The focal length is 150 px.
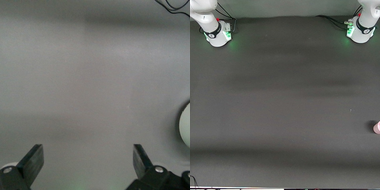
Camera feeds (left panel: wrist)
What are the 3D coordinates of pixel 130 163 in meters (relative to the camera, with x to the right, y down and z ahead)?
(0.155, 0.296, 0.658)

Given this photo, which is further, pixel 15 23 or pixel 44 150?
pixel 44 150

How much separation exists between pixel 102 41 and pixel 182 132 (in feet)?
1.55

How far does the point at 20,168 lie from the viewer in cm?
11.5

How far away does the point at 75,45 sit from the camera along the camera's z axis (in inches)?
23.64

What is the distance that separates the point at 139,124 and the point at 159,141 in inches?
4.42

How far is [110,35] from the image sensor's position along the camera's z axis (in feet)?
1.94

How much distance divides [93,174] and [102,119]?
0.25m

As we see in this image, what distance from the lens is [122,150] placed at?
0.65 metres

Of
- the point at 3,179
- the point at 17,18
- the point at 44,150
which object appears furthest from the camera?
the point at 44,150

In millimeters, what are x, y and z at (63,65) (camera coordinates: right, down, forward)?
(-126, -119, 612)

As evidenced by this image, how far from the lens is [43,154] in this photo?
0.17 m

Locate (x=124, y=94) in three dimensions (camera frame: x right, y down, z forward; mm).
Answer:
(121, -1, 620)

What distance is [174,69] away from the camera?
0.60 m

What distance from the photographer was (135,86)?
614 mm

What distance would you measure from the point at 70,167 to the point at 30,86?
1.275ft

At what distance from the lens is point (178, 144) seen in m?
0.64

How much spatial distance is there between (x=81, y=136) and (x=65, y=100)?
168 mm

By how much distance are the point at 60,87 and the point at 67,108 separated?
3.57 inches

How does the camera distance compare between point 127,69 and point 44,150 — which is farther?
point 44,150

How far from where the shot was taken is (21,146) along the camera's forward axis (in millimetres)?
665

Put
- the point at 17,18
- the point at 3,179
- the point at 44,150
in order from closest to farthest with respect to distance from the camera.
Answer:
the point at 3,179 < the point at 17,18 < the point at 44,150
